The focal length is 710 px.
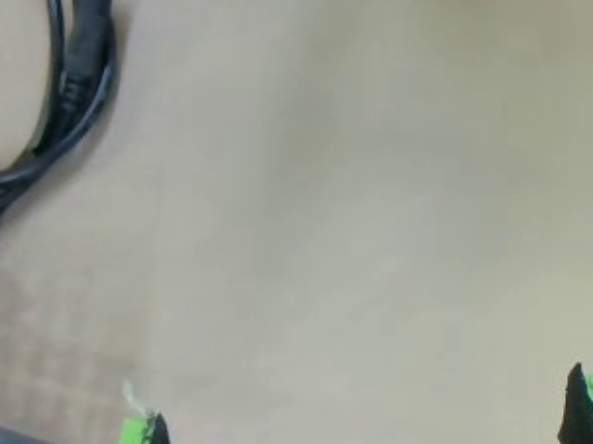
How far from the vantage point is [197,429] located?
0.304m

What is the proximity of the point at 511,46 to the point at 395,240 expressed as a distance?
0.102 metres

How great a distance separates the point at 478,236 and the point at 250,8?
144mm

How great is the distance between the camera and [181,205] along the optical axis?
0.310 meters

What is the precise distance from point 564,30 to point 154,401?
0.819 ft

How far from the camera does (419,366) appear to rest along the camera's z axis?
0.298 m

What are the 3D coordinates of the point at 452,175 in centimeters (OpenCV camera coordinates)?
(6.7, -2.0, 30.2)

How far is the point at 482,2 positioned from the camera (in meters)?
0.305

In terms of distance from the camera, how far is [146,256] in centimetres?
31.1

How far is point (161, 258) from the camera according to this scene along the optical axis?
0.310 meters

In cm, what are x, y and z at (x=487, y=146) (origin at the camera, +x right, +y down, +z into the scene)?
(8.3, -3.3, 30.1)

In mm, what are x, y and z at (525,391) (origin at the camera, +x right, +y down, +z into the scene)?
(99, 74, 294)

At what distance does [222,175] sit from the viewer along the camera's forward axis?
0.310 meters

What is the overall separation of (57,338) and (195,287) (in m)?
0.070

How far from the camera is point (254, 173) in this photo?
30.9cm

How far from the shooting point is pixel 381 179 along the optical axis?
304mm

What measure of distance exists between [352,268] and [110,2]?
0.507ft

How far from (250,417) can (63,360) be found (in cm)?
9.0
